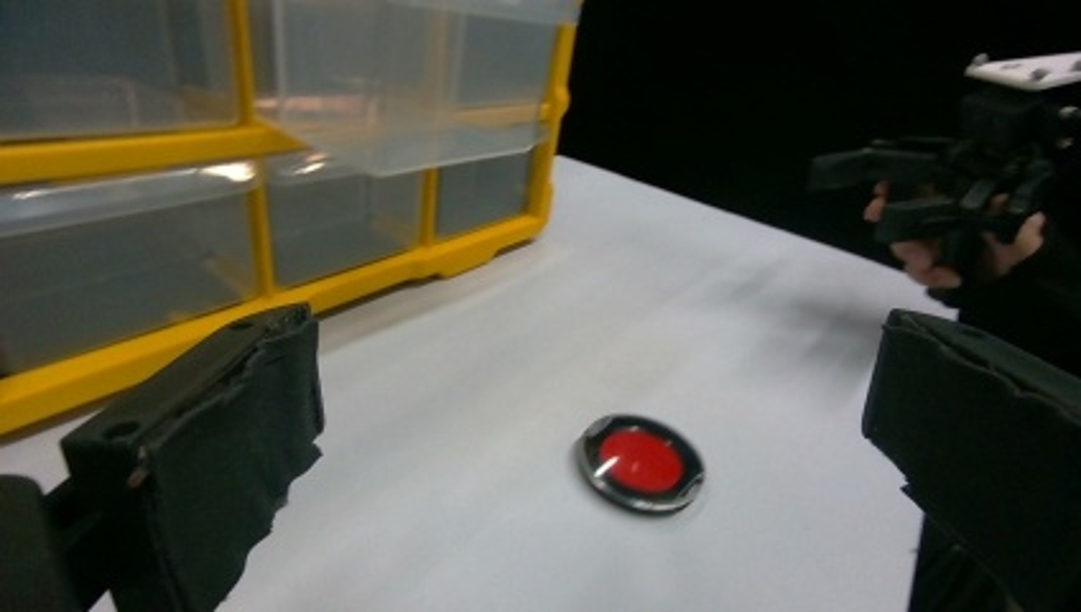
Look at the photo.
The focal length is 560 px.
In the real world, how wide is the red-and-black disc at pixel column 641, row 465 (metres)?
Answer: 0.059
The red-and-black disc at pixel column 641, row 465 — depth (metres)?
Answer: 0.268
